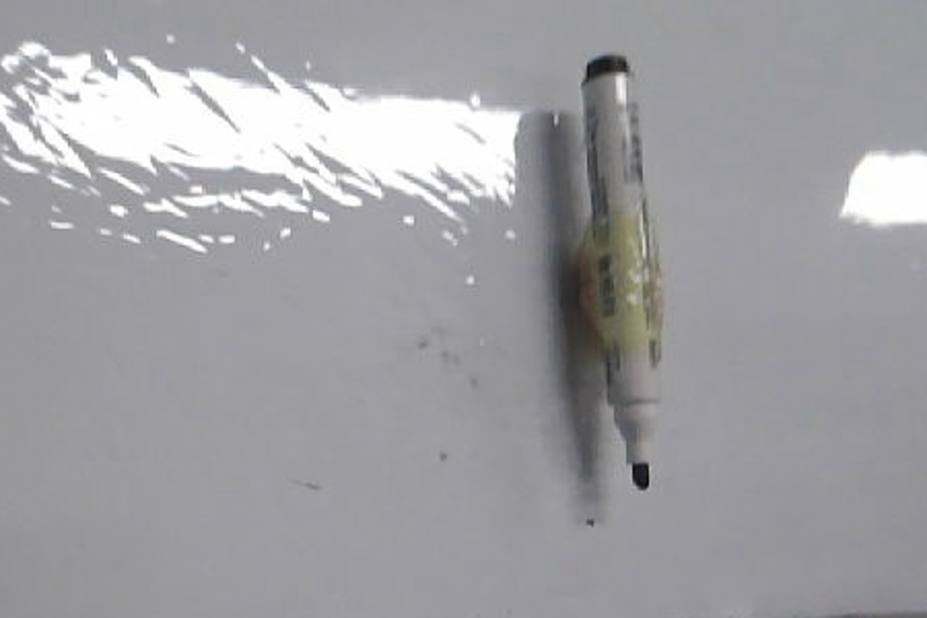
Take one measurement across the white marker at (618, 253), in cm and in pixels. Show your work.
True size ~ 12.4 cm
Edges: (605, 56), (635, 483)
Size in pixels = sqrt((635 - 605)**2 + (483 - 56)**2) = 428 px
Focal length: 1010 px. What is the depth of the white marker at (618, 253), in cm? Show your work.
Depth = focal length * true size / size in pixels = 1010 * 12.4 / 428 = 29.3 cm
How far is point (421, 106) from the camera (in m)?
0.30
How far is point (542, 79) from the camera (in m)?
0.32
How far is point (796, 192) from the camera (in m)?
0.35
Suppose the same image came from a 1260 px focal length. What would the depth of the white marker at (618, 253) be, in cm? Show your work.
Depth = focal length * true size / size in pixels = 1260 * 12.4 / 428 = 36.5 cm
